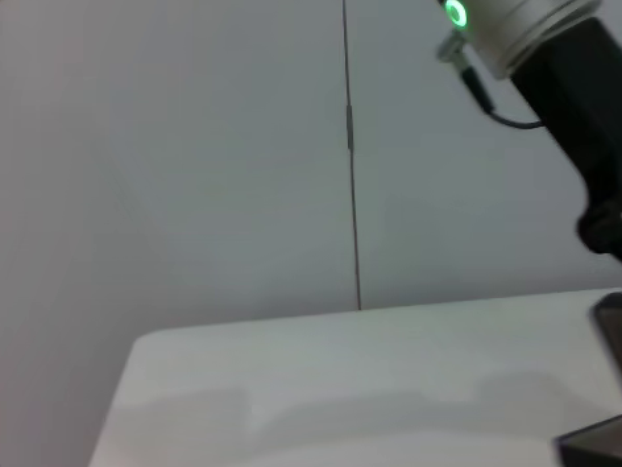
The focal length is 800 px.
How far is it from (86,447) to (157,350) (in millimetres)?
191

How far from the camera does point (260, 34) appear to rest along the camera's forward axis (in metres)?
0.77

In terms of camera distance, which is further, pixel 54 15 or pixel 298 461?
pixel 54 15

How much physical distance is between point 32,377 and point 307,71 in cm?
41.8

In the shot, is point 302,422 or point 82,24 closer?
point 302,422

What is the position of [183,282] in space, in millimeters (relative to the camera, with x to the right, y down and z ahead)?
(-129, 50, 818)

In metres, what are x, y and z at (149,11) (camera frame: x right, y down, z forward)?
(-0.152, -0.209, 0.758)

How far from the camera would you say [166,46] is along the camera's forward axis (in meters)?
0.77

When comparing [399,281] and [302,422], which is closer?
[302,422]

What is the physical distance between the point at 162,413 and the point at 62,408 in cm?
27.7

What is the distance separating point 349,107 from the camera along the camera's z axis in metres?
0.79

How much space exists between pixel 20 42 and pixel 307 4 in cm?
27.0

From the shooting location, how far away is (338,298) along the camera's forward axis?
2.730ft

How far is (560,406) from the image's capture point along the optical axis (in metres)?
0.59

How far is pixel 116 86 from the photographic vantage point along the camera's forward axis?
0.77 m

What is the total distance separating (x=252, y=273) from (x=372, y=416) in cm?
27.0

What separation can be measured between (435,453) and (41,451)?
49.5 centimetres

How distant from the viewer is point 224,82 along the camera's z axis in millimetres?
775

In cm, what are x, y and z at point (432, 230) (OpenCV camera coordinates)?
(12.7, -0.3, 82.4)

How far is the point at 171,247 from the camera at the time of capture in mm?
809

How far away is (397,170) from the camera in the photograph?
806mm
